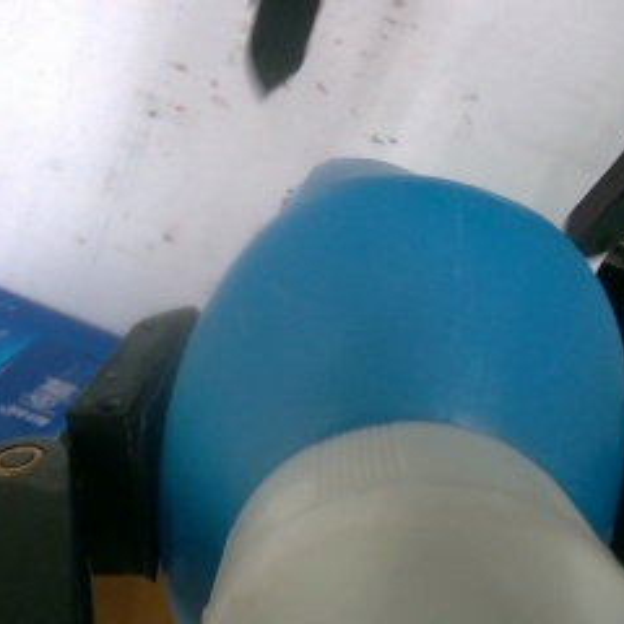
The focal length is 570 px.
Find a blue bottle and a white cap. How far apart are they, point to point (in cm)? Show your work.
Blue bottle: pixel (406, 308), depth ~ 6.9 cm
White cap: pixel (406, 526), depth ~ 4.8 cm
Gap in the image plane ~ 1.9 cm
Depth gap = 6.9 - 4.8 = 2.1 cm
Total distance = sqrt(gap in the image plane**2 + depth gap**2) = sqrt(1.9**2 + 2.1**2) = 2.8 cm
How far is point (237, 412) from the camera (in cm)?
7.2
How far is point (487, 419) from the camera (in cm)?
6.6
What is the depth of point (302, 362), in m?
0.070
